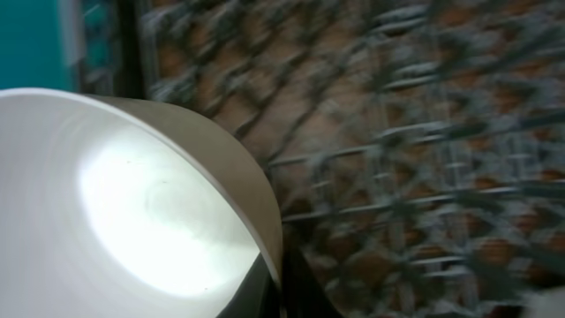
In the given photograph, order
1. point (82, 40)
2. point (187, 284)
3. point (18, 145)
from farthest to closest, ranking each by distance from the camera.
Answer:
1. point (82, 40)
2. point (187, 284)
3. point (18, 145)

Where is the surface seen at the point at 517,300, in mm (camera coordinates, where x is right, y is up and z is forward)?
(194, -117, 232)

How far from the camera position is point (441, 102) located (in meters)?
0.246

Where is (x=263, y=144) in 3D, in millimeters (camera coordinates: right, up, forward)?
(-15, 12, 267)

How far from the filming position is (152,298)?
126mm

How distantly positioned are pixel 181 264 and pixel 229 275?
0.022 meters

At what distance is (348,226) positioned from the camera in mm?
253

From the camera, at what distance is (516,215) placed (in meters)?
0.235

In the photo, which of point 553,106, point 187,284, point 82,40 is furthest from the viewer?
point 553,106

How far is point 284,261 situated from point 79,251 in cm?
9.5

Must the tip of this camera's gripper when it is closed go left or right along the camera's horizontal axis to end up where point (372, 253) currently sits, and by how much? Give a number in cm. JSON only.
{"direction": "right", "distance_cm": 8.1}

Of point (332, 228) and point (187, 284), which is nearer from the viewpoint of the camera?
point (187, 284)

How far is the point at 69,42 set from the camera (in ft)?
0.628

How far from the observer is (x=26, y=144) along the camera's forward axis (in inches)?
3.96

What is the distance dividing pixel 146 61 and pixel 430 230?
30.3cm

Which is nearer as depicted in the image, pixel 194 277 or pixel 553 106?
pixel 194 277

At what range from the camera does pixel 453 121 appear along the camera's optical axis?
0.244 m

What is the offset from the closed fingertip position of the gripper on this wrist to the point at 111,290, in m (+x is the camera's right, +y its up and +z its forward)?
(-0.072, -0.022, 0.027)

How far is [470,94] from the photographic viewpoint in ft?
0.795

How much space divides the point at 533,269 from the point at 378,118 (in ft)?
0.573

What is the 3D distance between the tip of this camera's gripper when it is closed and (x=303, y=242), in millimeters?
168

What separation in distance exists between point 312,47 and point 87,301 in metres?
0.245

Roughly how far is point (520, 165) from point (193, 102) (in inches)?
11.48

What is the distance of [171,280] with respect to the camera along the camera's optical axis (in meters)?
0.128

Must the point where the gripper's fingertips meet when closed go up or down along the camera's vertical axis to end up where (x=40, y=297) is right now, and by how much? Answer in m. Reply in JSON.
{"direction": "down", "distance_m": 0.021}

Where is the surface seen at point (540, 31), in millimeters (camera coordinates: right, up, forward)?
(215, 104, 234)
